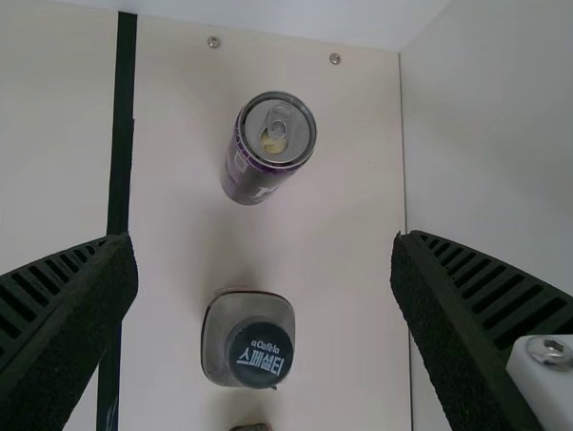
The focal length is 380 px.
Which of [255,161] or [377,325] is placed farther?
[377,325]

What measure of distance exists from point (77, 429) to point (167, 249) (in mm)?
177

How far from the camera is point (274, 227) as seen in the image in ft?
1.306

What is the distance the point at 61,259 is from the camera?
95mm

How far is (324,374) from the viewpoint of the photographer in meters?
0.390

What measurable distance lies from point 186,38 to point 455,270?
1.310 feet

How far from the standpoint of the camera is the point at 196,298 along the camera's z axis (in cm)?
37.0

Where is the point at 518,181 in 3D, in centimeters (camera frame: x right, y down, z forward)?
(18.5, -2.7, 29.4)

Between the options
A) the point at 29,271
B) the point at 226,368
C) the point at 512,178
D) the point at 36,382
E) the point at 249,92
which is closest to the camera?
the point at 36,382

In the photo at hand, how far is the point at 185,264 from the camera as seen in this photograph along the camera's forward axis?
372mm

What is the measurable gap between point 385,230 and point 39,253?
0.352 meters

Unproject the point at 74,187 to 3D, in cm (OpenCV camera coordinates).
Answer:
(-20.2, -2.7, 35.7)

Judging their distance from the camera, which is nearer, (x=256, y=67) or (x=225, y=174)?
(x=225, y=174)

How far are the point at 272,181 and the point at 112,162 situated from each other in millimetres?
185

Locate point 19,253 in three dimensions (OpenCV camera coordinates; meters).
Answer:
(-0.243, 0.034, 0.339)

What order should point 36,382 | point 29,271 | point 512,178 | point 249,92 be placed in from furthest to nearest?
1. point 249,92
2. point 512,178
3. point 29,271
4. point 36,382

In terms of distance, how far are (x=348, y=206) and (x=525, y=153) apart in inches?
7.16

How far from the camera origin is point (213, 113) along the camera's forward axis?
398 mm

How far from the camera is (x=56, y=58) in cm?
36.8

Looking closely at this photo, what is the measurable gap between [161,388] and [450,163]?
355 mm

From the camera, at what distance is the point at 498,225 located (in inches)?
12.27

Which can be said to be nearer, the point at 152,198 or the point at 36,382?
the point at 36,382

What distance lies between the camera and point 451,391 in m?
0.075
